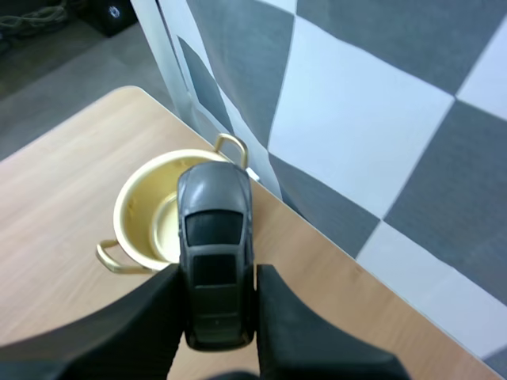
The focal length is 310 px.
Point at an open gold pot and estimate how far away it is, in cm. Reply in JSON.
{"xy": [142, 214], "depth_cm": 41.2}
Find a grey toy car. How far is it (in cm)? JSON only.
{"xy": [213, 237], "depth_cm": 10.4}
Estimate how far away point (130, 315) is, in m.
0.073
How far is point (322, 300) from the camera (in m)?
0.363
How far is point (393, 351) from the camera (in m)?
0.328
